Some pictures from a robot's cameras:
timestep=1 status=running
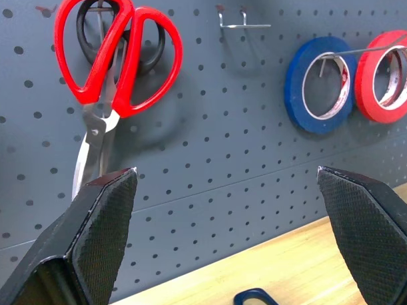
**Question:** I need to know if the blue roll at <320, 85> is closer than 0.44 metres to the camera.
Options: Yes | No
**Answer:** Yes

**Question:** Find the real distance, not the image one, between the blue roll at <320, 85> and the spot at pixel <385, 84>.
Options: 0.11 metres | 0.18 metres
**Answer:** 0.11 metres

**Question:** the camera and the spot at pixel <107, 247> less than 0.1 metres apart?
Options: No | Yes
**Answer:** Yes

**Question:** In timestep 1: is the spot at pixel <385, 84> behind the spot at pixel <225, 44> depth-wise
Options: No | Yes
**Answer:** Yes

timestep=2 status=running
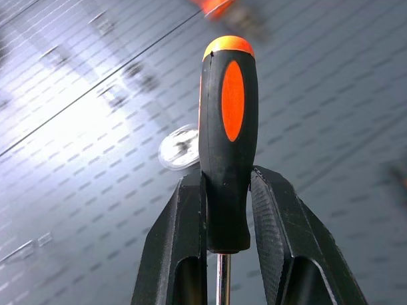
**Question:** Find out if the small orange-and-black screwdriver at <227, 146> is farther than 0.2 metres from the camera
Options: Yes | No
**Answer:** No

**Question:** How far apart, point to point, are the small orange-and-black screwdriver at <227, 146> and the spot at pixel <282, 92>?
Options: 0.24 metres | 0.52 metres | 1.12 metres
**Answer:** 0.24 metres

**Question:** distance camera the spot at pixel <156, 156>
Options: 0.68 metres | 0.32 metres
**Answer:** 0.32 metres

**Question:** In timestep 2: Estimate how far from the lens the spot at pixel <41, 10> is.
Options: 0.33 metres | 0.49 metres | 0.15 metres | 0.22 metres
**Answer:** 0.49 metres

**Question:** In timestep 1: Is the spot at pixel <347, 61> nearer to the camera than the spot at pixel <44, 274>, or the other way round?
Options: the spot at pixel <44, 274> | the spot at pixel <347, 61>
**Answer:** the spot at pixel <44, 274>

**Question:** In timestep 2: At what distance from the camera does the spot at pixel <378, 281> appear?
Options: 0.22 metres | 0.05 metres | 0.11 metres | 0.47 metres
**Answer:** 0.22 metres

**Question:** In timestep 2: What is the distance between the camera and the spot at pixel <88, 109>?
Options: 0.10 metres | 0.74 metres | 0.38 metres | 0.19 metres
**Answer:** 0.38 metres

